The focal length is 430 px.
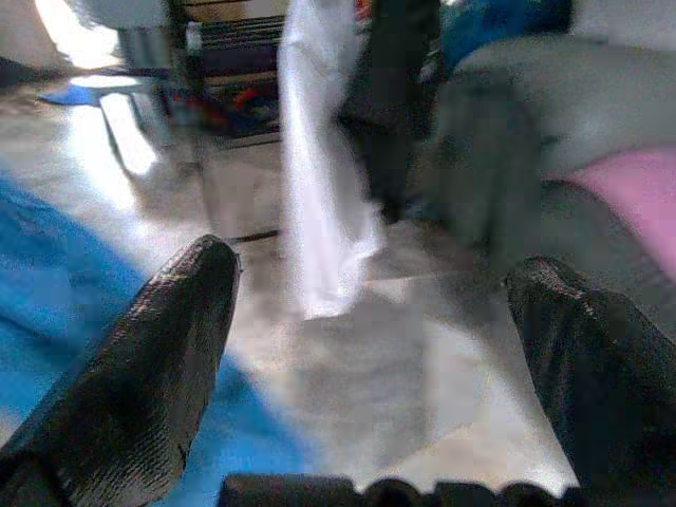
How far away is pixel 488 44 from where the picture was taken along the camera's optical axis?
905mm

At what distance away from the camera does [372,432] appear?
2.677 ft

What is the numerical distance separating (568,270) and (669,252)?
599 millimetres

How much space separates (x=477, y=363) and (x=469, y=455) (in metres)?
0.194

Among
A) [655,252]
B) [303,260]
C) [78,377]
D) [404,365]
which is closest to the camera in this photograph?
[78,377]

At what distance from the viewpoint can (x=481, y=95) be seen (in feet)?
2.987

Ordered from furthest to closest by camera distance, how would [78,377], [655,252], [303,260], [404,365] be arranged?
1. [404,365]
2. [303,260]
3. [655,252]
4. [78,377]

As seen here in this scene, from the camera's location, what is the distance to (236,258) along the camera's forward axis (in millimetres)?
106

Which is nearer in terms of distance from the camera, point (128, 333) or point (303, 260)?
point (128, 333)

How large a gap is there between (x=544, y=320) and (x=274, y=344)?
93.2 centimetres

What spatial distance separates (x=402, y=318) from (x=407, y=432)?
27.3cm

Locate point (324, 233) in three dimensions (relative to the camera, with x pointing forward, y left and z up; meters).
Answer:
(0.701, 0.021, 0.027)

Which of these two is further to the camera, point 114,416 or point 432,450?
point 432,450

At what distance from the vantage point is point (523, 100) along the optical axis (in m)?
0.808

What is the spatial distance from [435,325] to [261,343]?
1.319 ft

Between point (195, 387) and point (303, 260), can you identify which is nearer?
point (195, 387)

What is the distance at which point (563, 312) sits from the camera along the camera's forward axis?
7.8cm

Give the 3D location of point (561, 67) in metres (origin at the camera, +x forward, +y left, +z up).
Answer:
(0.768, -0.403, 0.331)

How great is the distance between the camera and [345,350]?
0.951 m

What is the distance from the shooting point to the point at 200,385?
8.0 centimetres

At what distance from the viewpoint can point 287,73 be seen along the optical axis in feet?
1.956

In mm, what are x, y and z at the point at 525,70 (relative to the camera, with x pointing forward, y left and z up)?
(804, -354, 341)

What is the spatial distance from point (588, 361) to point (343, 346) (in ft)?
2.980
